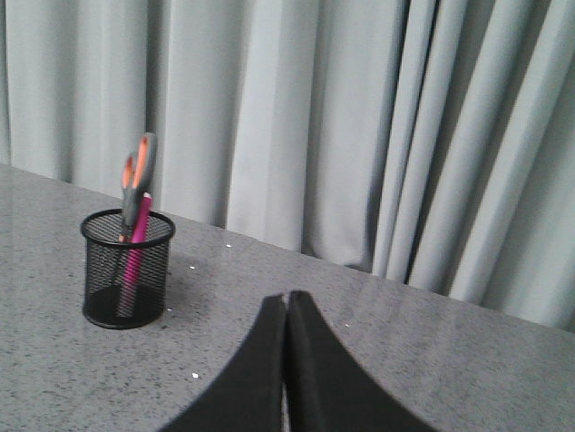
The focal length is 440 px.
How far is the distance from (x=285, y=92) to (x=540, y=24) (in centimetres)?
33.7

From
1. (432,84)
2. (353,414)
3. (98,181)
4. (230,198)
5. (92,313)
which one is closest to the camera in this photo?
(353,414)

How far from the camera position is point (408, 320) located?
0.562 meters

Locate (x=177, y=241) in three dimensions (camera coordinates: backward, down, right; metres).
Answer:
(-0.647, 0.037, -0.160)

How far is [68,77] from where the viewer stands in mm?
750

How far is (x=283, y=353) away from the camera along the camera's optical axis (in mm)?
86

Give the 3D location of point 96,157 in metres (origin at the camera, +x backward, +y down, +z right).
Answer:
(-0.769, -0.101, -0.328)

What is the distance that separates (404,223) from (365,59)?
0.244 meters

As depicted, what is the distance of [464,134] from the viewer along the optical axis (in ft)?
1.998

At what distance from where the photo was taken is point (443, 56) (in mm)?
581

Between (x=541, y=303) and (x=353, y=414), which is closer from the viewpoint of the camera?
(x=353, y=414)

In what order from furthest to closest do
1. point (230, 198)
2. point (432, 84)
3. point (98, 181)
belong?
point (98, 181)
point (230, 198)
point (432, 84)

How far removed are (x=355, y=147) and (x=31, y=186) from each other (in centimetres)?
52.8

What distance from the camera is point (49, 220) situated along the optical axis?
2.084 feet

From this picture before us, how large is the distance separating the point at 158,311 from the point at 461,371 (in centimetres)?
33.1

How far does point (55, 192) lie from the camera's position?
729 mm

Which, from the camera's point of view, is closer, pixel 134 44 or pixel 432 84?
pixel 432 84

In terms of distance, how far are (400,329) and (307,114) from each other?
325 millimetres

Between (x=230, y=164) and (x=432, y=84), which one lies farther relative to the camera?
(x=230, y=164)

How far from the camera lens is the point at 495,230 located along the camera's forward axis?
629 mm

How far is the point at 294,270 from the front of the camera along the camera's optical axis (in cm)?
62.7

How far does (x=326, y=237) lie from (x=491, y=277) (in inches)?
10.08

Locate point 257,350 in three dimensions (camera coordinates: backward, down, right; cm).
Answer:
(-8.4, 2.5, -0.6)
